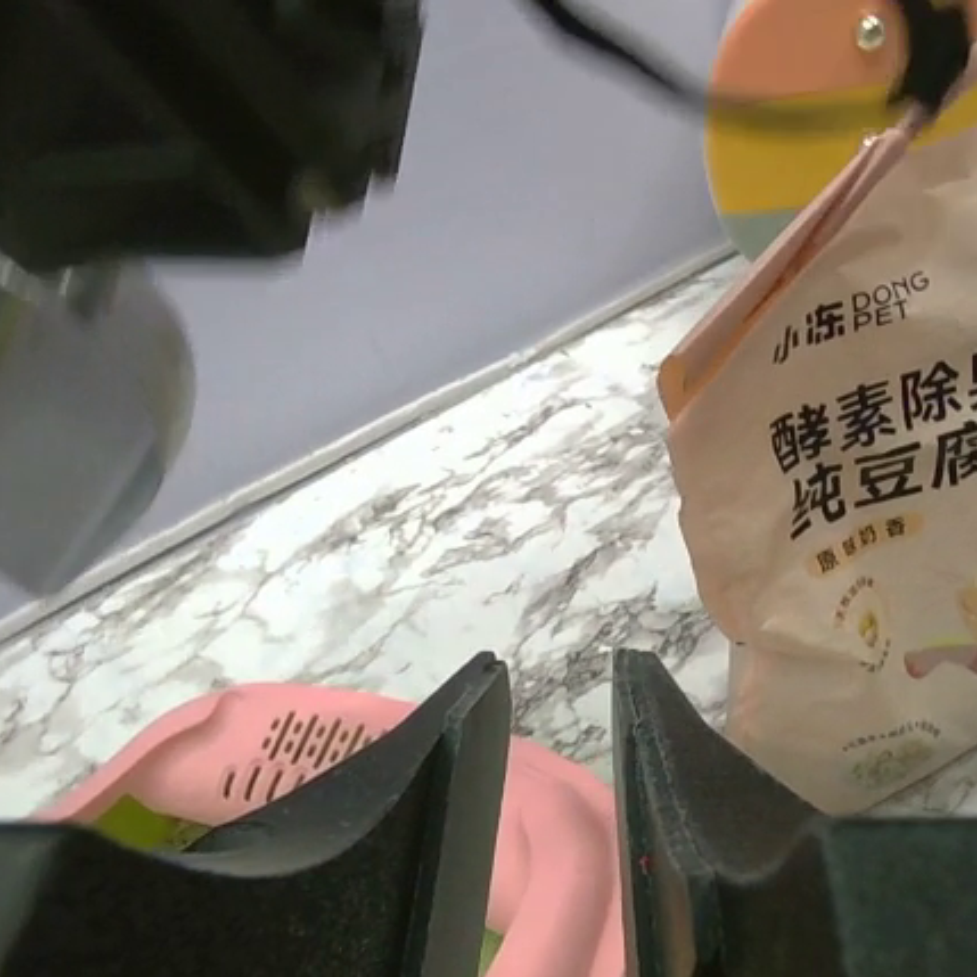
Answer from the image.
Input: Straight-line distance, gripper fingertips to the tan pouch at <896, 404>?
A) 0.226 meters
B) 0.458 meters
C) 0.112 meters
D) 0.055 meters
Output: A
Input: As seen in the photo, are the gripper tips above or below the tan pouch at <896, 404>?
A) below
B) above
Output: A
